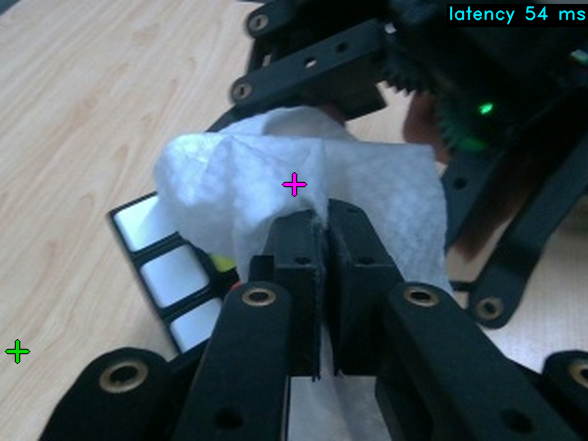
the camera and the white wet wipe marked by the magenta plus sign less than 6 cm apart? nope
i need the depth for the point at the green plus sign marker 21.7 cm
